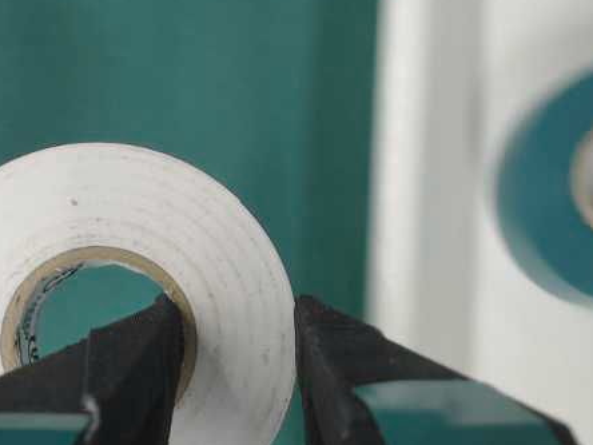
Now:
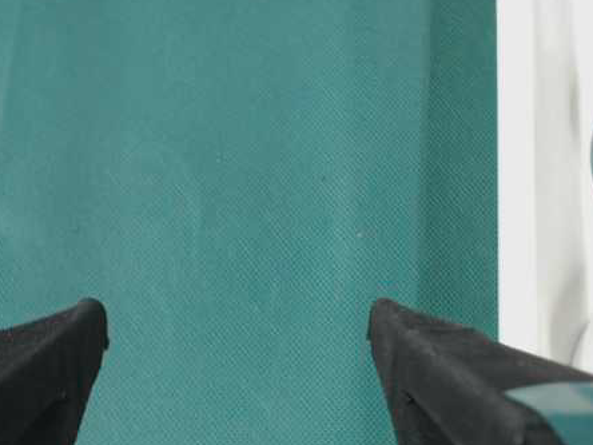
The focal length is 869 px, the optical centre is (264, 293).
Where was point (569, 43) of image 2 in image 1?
[470, 48]
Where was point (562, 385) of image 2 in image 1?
on the gripper
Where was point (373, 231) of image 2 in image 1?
hidden
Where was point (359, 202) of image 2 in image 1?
hidden
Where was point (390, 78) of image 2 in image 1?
[265, 97]
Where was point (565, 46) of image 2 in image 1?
[465, 51]
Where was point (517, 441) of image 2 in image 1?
on the gripper
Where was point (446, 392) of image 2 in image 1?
on the gripper
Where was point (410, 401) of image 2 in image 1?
on the gripper
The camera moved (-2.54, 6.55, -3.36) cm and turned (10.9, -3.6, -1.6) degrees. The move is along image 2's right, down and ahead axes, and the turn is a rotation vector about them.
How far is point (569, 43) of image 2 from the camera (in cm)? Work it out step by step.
In image 1: (470, 48)
Lens distortion: small
Corrected for the turn = (470, 48) rotated by (-10.9, 3.6, 1.6) degrees = (525, 223)
Shift in y = 223 - 43 = 180 px
Pixels from centre = 223 - 293 = -70 px
Depth = (focal length × move down - pixels from centre × move ahead) / shift = (869 × 6.55 - (-70) × (-3.36)) / 180 = (5691.95 - 235.2) / 180 = 5456.75 / 180 = 30.3 cm
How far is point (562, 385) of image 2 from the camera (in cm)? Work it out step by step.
In image 1: it moves with the camera, so can't triangulate
Depth ≈ 10.2 cm
